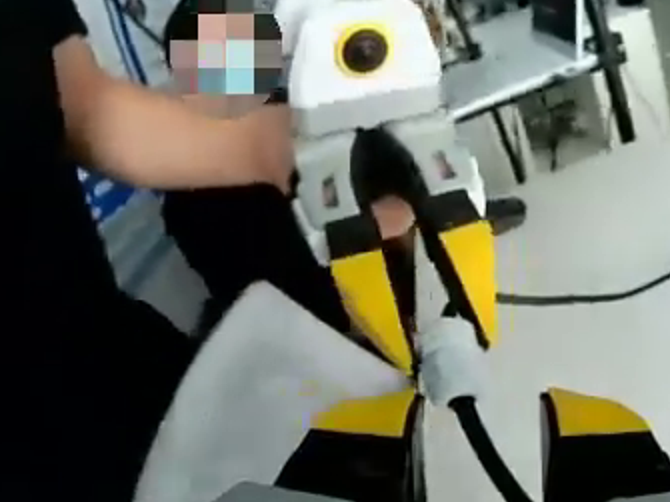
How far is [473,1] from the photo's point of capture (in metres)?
3.84

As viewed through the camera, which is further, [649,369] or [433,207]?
[649,369]

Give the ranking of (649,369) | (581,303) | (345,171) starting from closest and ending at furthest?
(345,171)
(649,369)
(581,303)

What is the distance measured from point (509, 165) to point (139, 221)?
5.385 feet

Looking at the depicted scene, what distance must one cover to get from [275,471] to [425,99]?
0.29 meters

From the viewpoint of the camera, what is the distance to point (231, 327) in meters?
0.35

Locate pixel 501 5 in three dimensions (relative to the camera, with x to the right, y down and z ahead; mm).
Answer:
(1652, -2639, 3718)

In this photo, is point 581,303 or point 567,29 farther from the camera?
point 567,29

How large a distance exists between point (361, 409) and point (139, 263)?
1.69 m

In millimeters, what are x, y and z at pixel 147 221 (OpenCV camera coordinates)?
(-822, -96, 1700)

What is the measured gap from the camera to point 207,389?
316mm

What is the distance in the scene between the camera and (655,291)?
30.3cm

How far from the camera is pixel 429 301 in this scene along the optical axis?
0.48 meters

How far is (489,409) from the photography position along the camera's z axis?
0.32 metres

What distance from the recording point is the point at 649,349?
0.875 feet

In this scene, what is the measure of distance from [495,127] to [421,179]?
170.6 cm

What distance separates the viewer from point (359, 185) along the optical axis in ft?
0.62

